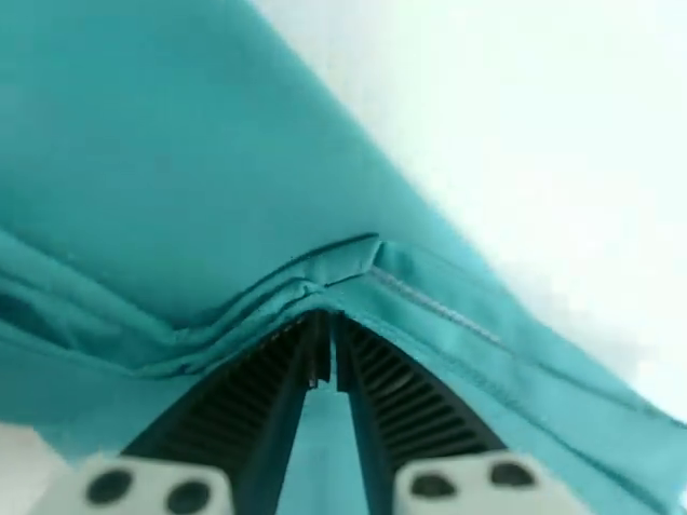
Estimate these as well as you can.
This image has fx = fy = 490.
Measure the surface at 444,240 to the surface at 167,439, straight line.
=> roughly 85 mm
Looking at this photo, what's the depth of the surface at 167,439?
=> roughly 85 mm
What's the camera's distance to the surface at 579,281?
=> roughly 140 mm
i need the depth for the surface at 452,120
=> roughly 130 mm
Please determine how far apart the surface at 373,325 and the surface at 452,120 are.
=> roughly 60 mm
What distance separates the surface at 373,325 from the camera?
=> roughly 134 mm
